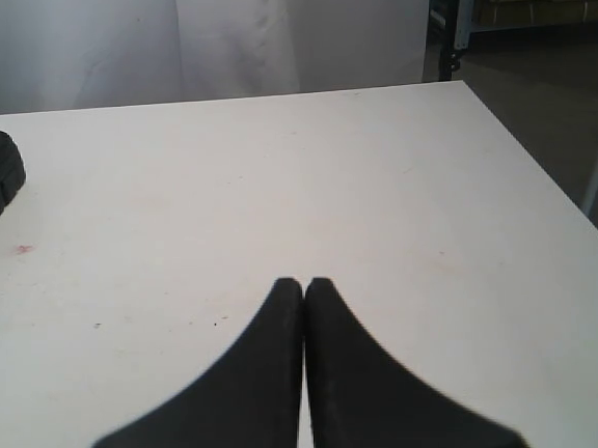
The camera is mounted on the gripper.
the spot at pixel (454, 338) camera depth - 33.8 cm
distance the spot at pixel (291, 304) to the spot at pixel (426, 191) - 39.8 cm
the spot at pixel (8, 402) → the spot at pixel (454, 338) length - 27.8 cm
